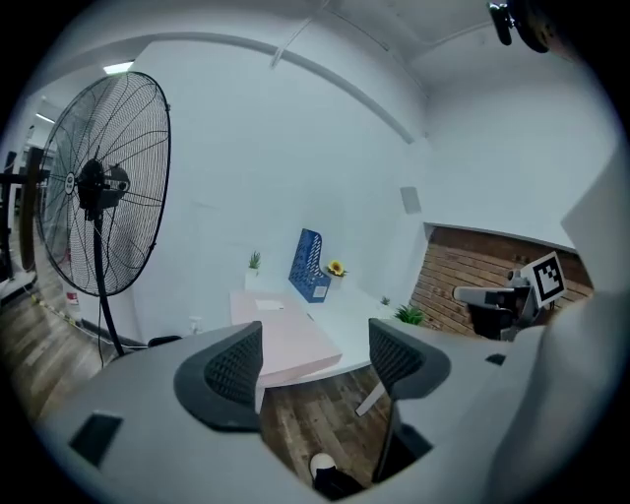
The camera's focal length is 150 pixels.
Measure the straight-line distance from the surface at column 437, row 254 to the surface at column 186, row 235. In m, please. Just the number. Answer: 1.708
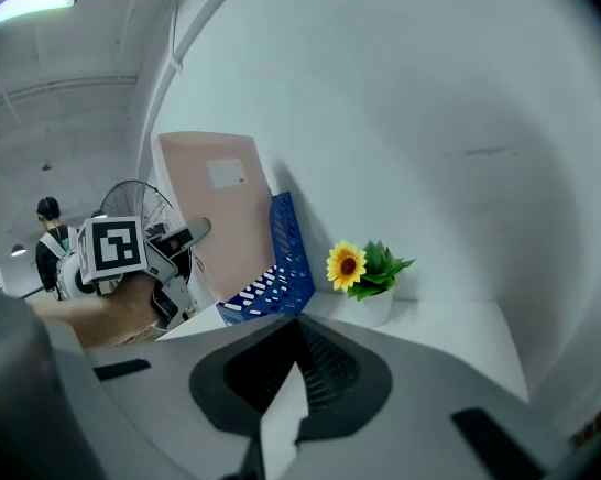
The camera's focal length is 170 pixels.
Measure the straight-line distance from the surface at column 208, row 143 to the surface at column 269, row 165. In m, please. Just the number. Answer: 0.206
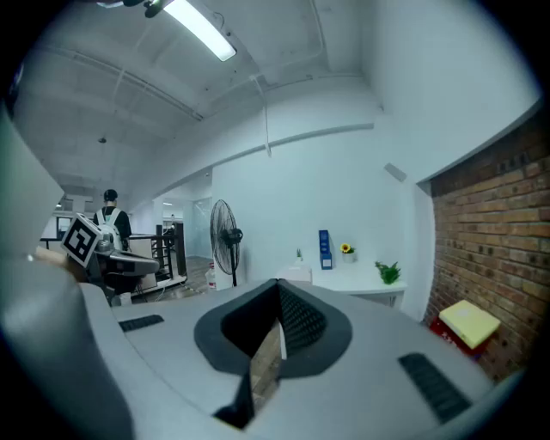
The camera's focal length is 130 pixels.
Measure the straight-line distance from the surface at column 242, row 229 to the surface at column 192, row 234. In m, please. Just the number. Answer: 3.894
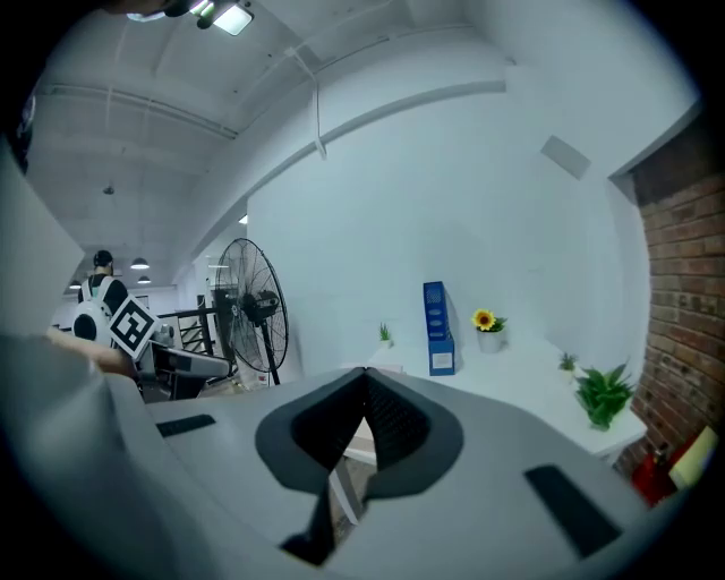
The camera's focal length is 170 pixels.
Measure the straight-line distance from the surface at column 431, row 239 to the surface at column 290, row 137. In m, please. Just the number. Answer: 1.395
